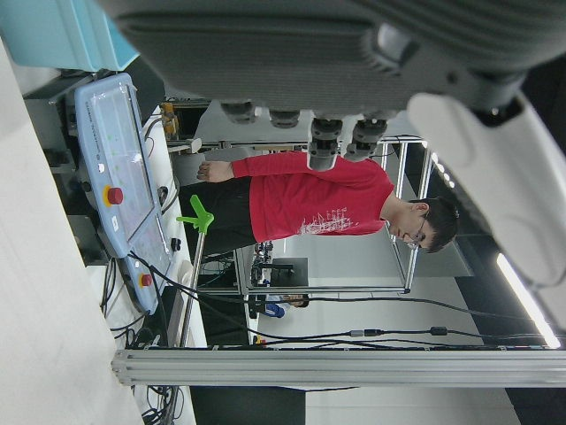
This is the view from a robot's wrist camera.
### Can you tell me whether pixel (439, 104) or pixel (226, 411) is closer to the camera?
pixel (439, 104)

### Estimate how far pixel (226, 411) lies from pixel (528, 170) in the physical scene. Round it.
49 in

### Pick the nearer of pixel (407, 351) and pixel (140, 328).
pixel (407, 351)

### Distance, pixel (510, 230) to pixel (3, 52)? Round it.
22 in

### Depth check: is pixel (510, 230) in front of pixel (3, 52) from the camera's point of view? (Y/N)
Y

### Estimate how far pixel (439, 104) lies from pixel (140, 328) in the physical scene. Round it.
41 in

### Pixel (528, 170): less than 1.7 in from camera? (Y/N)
N

